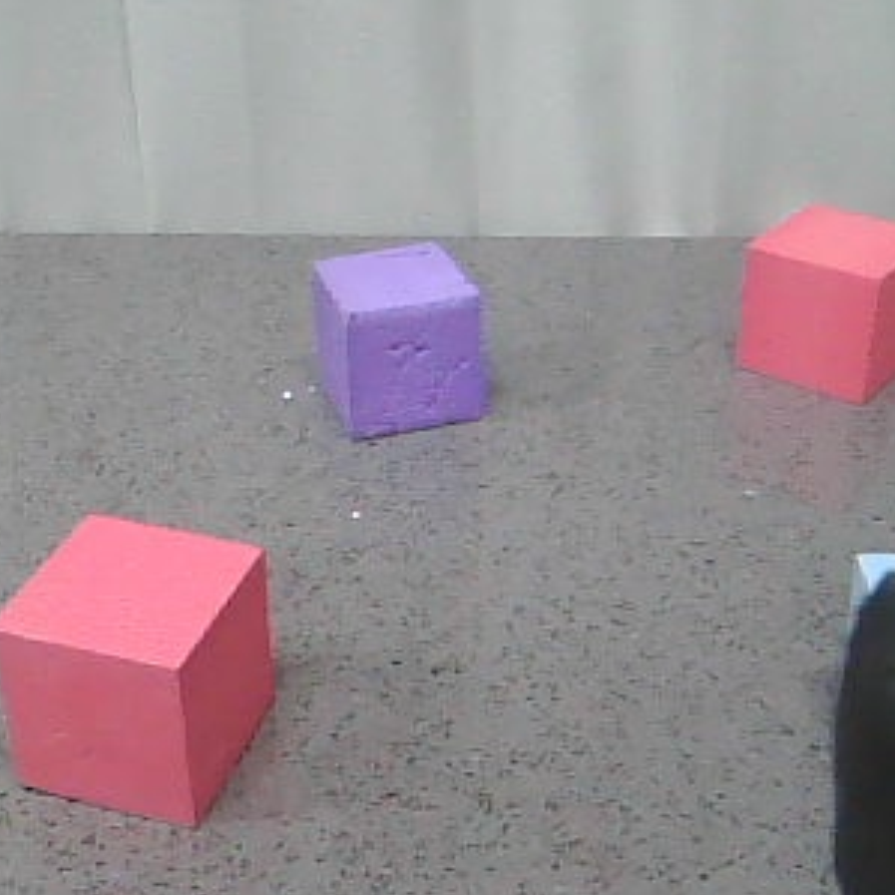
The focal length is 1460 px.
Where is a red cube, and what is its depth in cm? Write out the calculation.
Position in the image: (136, 642)
Endpoints: (101, 803), (160, 528)
Size in pixels = sqrt((160 - 101)^2 + (803 - 528)^2) = 281 px
Real size: about 8.2 cm
Distance from the camera = focal length * real size / size in pixels = 1460 * 8.2 / 281 = 42.6 cm
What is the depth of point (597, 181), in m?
0.79
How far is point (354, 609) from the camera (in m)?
0.52
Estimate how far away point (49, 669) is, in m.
0.41
